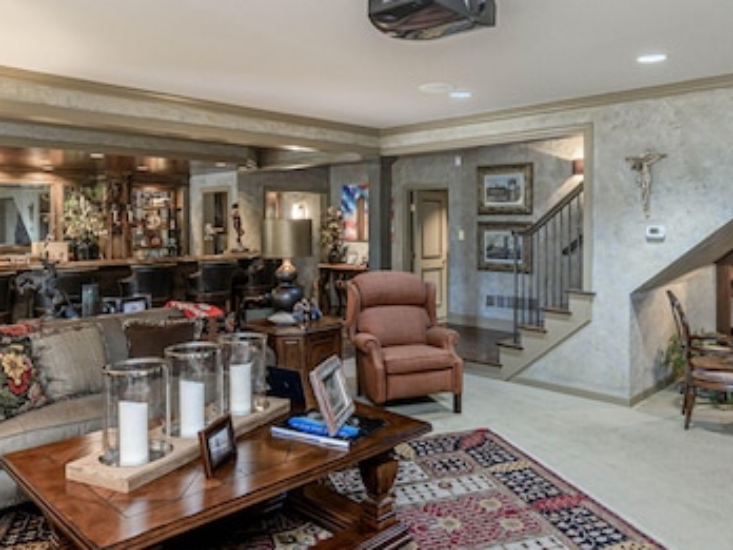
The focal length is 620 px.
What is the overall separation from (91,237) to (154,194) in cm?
127

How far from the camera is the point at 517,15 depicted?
299cm

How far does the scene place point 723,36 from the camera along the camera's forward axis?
10.8 feet

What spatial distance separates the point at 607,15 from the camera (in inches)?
117

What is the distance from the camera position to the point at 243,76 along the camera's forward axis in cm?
429

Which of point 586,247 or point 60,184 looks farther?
point 60,184

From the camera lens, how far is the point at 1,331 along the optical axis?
3.55 meters

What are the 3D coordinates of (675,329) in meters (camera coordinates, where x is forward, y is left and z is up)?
(5.49, -2.80, -0.50)

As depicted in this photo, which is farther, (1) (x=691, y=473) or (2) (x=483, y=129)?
(2) (x=483, y=129)

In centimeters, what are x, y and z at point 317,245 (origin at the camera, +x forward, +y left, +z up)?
(1012, 78, 48)

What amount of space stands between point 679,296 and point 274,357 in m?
3.61

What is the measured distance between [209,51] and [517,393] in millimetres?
3580

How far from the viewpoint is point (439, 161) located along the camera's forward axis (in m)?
8.54

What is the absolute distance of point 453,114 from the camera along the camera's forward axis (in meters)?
5.70

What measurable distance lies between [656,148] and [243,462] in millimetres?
3854

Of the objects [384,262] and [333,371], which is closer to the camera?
[333,371]

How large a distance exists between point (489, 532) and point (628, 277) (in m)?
2.75

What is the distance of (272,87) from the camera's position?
4.62 m

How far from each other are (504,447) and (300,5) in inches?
111

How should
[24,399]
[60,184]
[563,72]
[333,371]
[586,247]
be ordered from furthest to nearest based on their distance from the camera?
[60,184], [586,247], [563,72], [24,399], [333,371]

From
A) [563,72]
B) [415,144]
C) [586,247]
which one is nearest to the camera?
[563,72]

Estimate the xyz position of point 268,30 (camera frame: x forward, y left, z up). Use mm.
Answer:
(3276, 507, 1285)

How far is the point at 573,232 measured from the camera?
7238mm
